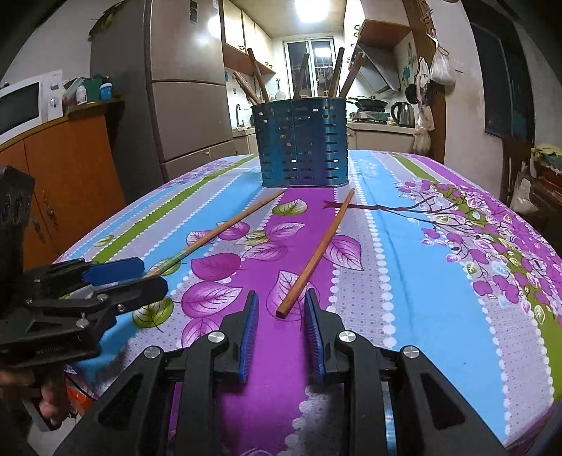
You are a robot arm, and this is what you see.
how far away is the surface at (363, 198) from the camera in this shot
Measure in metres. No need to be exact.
Roughly 0.27 metres

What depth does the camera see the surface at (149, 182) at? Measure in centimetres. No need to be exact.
Roughly 81 centimetres

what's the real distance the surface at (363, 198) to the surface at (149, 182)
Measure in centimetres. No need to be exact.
Roughly 89 centimetres

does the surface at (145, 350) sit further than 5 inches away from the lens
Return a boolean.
False

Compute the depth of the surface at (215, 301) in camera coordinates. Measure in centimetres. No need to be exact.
Roughly 14 centimetres

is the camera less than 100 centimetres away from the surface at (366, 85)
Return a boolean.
False

